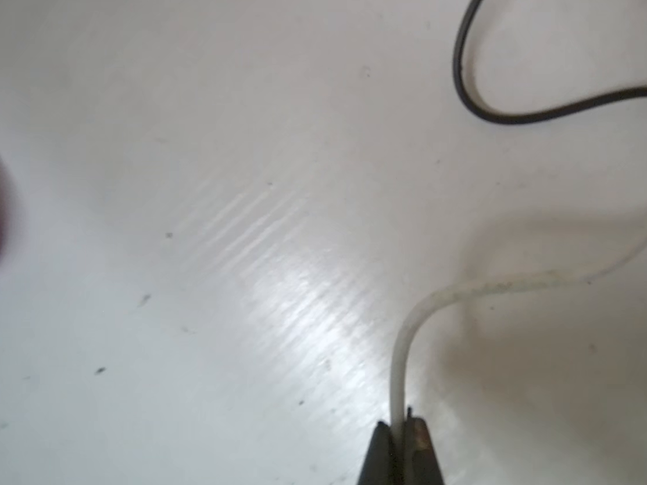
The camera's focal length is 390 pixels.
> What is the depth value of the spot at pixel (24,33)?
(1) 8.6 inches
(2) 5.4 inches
2
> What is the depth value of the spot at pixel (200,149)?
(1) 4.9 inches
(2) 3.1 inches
1
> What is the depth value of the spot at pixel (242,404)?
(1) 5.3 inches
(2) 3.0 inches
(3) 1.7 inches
1
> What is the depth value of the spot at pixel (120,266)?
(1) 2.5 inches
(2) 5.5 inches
2
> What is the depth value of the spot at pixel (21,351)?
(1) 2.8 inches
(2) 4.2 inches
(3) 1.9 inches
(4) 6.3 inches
4
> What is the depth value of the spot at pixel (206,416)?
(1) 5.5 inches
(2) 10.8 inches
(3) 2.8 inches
1
